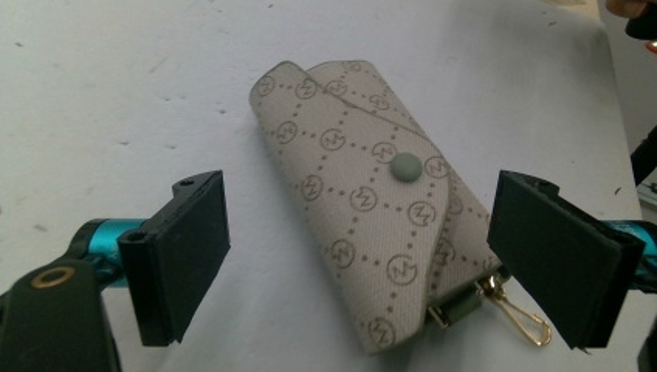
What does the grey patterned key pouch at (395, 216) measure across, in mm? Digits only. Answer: 49
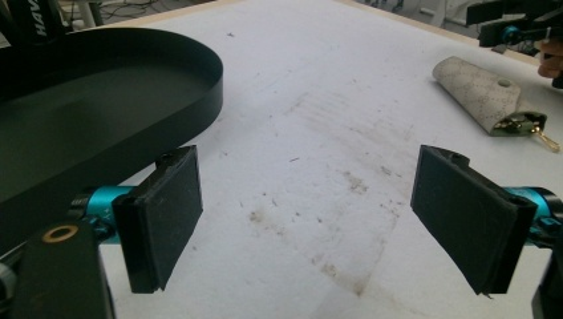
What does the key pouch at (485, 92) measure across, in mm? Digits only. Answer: 51
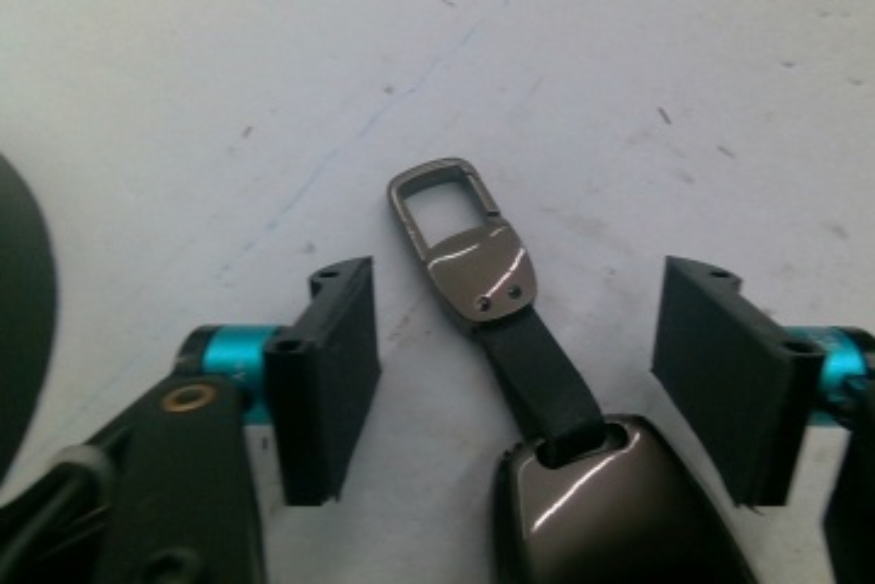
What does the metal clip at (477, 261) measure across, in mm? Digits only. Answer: 20
